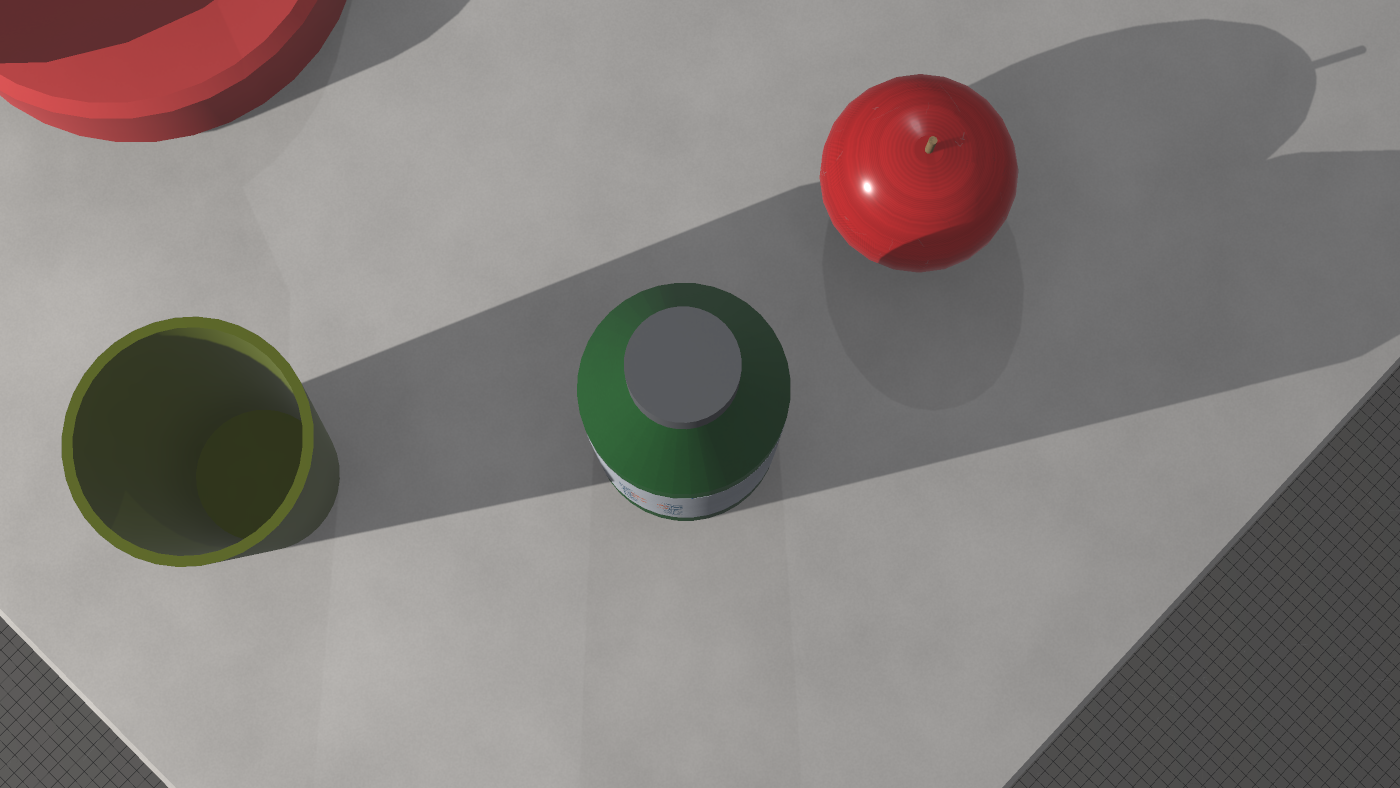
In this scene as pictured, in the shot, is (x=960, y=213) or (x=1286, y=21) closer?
(x=960, y=213)

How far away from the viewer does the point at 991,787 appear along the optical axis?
610mm

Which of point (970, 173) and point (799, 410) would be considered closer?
point (970, 173)

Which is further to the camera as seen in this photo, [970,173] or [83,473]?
[970,173]

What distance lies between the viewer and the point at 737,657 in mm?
615

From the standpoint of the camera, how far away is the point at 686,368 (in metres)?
0.495

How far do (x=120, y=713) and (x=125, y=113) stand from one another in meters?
0.188

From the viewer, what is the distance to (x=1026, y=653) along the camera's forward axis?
2.020 ft

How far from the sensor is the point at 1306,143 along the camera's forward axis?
25.18 inches

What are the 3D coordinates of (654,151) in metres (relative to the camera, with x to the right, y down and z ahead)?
(-0.015, -0.080, 0.639)

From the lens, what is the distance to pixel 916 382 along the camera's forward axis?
0.628 metres

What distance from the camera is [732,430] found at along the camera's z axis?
517mm

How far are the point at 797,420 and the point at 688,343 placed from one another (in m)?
0.137

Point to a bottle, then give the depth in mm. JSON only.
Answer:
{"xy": [684, 399], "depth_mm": 494}

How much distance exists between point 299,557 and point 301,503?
84mm

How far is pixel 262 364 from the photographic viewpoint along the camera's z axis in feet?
1.824

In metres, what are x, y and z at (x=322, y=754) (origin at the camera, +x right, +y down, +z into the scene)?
(-0.118, 0.113, 0.611)

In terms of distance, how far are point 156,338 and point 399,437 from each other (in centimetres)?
10.7
